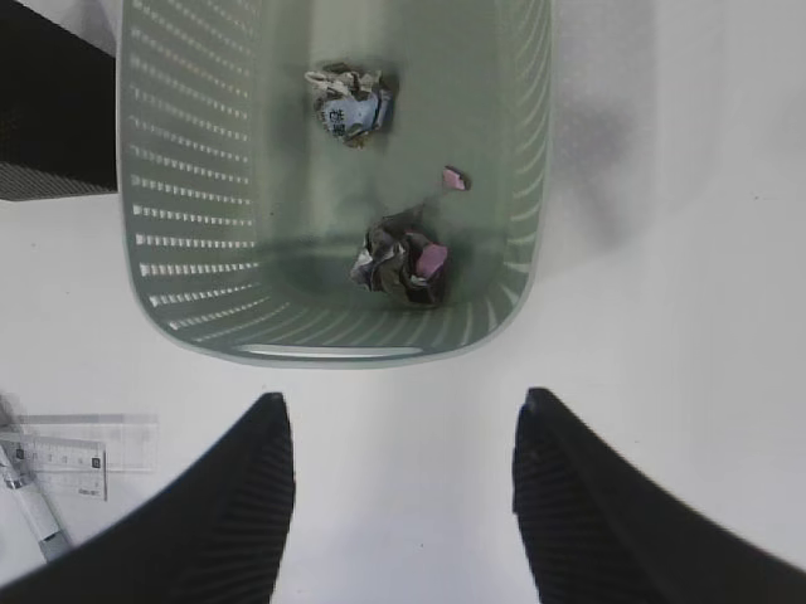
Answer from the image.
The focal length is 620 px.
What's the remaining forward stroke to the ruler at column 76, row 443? Around 16.0 centimetres to go.
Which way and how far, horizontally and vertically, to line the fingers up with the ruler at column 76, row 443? Move the gripper 16.2 centimetres to the left and 13.5 centimetres down.
